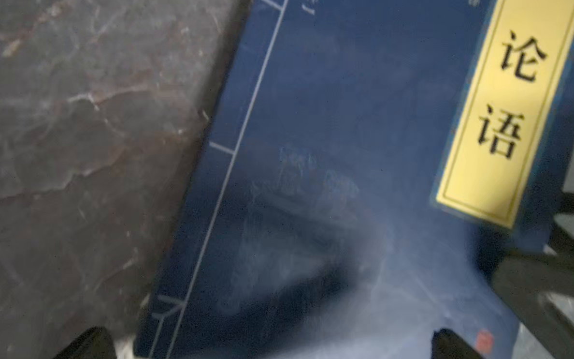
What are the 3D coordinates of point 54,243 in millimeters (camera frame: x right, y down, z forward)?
(-73, 19, 98)

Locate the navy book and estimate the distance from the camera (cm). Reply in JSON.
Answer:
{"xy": [351, 110], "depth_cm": 11.7}

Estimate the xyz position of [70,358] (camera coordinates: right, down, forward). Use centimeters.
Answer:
(-5.4, 4.1, 7.9)

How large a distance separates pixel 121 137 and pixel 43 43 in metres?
0.034

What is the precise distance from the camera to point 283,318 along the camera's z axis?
11.6 centimetres

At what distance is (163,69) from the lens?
10.5 centimetres

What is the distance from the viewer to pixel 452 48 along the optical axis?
0.402 feet

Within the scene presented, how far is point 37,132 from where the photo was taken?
93mm

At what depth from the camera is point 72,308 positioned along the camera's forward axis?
102mm

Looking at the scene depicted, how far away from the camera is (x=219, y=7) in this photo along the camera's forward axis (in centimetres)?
10.9

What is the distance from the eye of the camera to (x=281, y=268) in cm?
11.5

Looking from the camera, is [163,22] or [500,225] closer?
[163,22]

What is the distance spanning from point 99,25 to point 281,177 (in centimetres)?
7.4

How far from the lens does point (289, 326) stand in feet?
0.383

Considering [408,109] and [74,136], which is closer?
[74,136]

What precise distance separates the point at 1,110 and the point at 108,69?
32mm

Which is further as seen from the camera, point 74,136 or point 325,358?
point 325,358

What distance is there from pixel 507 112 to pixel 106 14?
0.144m
